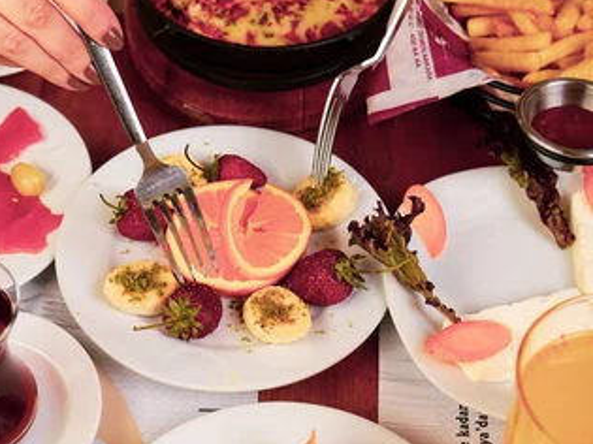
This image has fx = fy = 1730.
Between the spot at (558, 394) and the plate of fruit seen at (253, 281), the one that comes first in depth is the spot at (558, 394).
Between the white plate seen at (226, 341) and the spot at (411, 36), the one that comes first in depth is the white plate seen at (226, 341).
Judging by eye, the cast iron skillet seen at (241, 55) is 101.7 cm from the camera.
The camera is separated from the spot at (324, 320) by 91.2 cm.
The distance between the camera and the spot at (586, 245) comes out to 93.7 cm.
